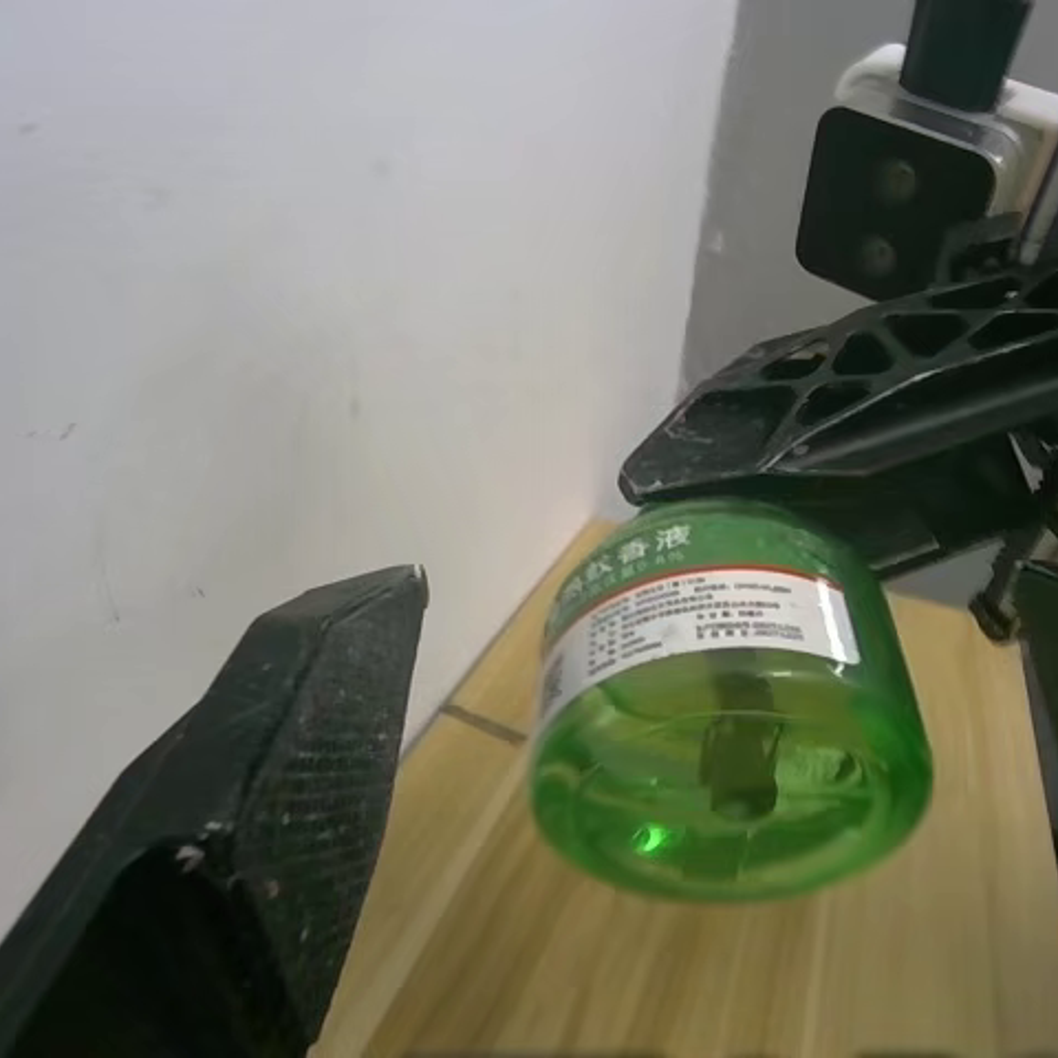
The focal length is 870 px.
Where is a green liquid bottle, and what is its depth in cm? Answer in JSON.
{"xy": [730, 750], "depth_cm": 10.0}
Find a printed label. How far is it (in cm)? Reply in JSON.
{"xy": [697, 611], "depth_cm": 9.8}
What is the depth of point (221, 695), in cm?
6.8
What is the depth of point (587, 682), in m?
0.098
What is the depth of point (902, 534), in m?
0.124
